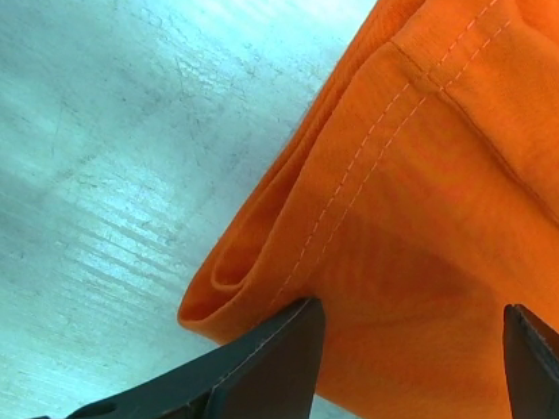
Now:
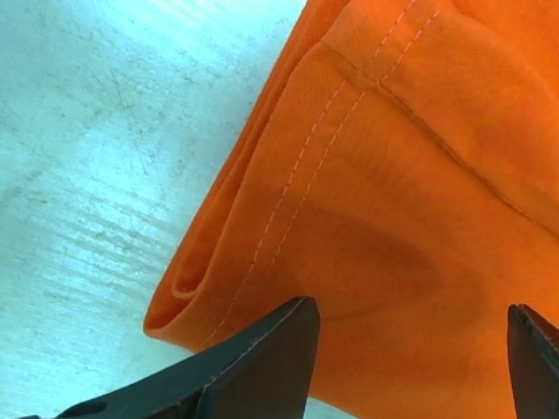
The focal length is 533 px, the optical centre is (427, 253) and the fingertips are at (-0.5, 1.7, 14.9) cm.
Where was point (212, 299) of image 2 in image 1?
[255, 294]
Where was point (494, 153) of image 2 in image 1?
[548, 169]
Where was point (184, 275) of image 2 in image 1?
[224, 266]
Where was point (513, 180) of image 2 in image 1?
out of view
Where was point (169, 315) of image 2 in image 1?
[208, 308]
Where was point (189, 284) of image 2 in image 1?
[230, 276]
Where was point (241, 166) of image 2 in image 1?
[296, 162]
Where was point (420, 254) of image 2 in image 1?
[461, 267]
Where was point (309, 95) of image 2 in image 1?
[372, 94]
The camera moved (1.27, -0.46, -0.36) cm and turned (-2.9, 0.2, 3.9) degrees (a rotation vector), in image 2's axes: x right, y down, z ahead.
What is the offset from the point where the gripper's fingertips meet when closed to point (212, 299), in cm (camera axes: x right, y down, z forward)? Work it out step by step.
Match in image 1: (255, 294)
Lens distortion: small
Without the rotation = (255, 294) rotated by (2.9, -0.2, -3.9) degrees = (256, 279)
Shift in x = 256 - 212 = 44 px
Pixels from centre = 256 - 427 = -171 px
Depth = (focal length * move right - pixels from centre * move ahead) / shift = (533 * 1.27 - (-171) * (-0.36)) / 44 = (676.91 - 61.56) / 44 = 615.35 / 44 = 14.0 cm
Right of the camera = (x - centre x) * depth / focal length = (212 - 427) * 14.0 / 533 = -5.6 cm
Down from the camera = (y - centre y) * depth / focal length = (299 - 253) * 14.0 / 533 = 1.2 cm
From the fingertips = (right, down, depth) - fingertips = (-5.6, 1.2, 14.0) - (-0.5, 1.7, 14.9) = (-5.1, -0.5, -0.9) cm
Would closing now pinch that exact spot? no
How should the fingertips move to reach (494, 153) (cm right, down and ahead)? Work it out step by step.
Match in image 1: (548, 169)
Lens distortion: small
Without the rotation = (548, 169) rotated by (2.9, -0.2, -3.9) degrees = (540, 133)
Shift in x = 540 - 494 = 46 px
Pixels from centre = 540 - 427 = 113 px
Depth = (focal length * move right - pixels from centre * move ahead) / shift = (533 * 1.27 - 113 * (-0.36)) / 46 = (676.91 - (-40.68)) / 46 = 717.59 / 46 = 15.6 cm
Right of the camera = (x - centre x) * depth / focal length = (494 - 427) * 15.6 / 533 = 2.0 cm
Down from the camera = (y - centre y) * depth / focal length = (153 - 253) * 15.6 / 533 = -2.9 cm
From the fingertips = (right, down, depth) - fingertips = (2.0, -2.9, 15.6) - (-0.5, 1.7, 14.9) = (2.5, -4.6, 0.7) cm
Would closing now pinch that exact spot? no
